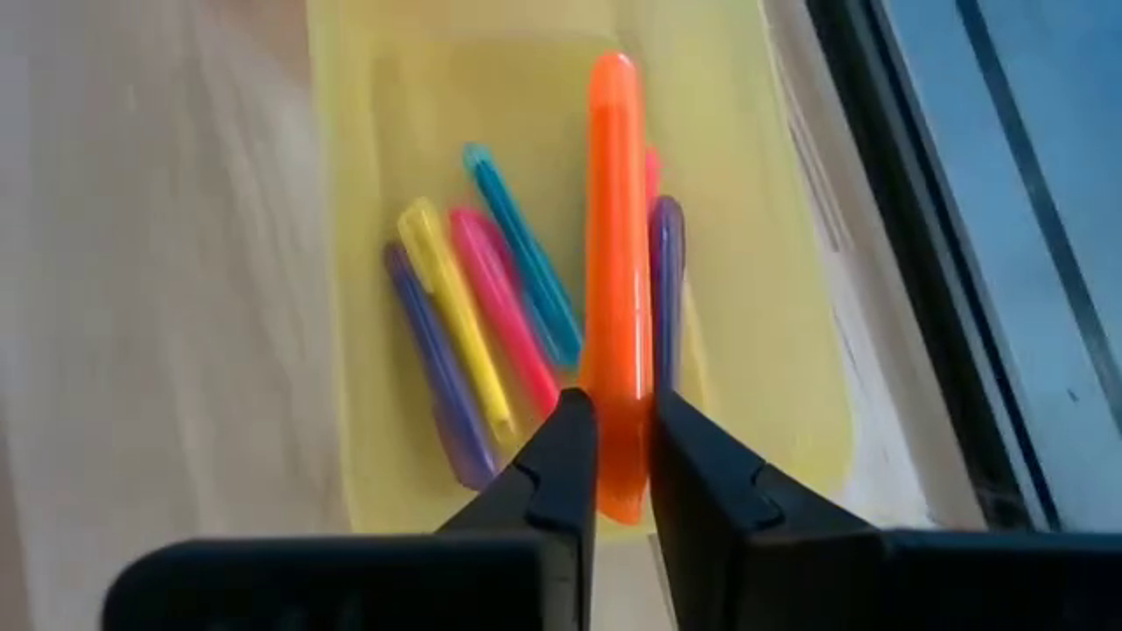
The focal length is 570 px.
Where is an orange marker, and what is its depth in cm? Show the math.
Position in the image: (612, 263)
Opposite edges: (587, 288), (652, 288)
Apparent size = 652 − 587 = 65 px
True size ≈ 1.2 cm
Distance from the camera = focal length × true size ÷ apparent size = 570 × 1.2 ÷ 65 = 10.5 cm
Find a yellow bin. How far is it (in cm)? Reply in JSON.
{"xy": [379, 106], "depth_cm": 21.2}
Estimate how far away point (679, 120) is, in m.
0.23
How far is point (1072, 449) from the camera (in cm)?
23.1
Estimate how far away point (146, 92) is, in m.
0.20
